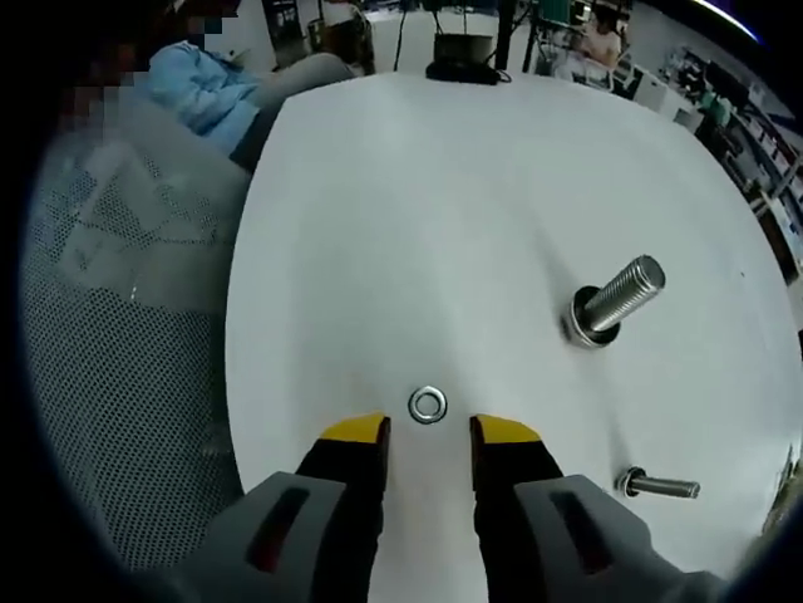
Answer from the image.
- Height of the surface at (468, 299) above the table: 0.0 centimetres
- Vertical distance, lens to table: 13.8 centimetres
